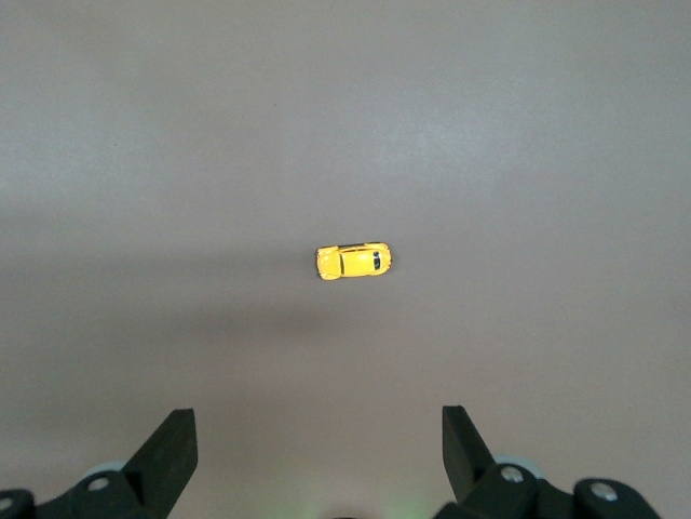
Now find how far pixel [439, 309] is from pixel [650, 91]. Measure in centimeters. 41.1 centimeters
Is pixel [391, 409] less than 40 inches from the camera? yes
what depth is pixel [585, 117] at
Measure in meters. 0.569 meters
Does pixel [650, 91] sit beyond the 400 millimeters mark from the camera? yes
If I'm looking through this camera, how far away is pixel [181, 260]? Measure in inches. 24.9 inches
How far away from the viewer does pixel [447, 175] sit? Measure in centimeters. 59.2 centimeters
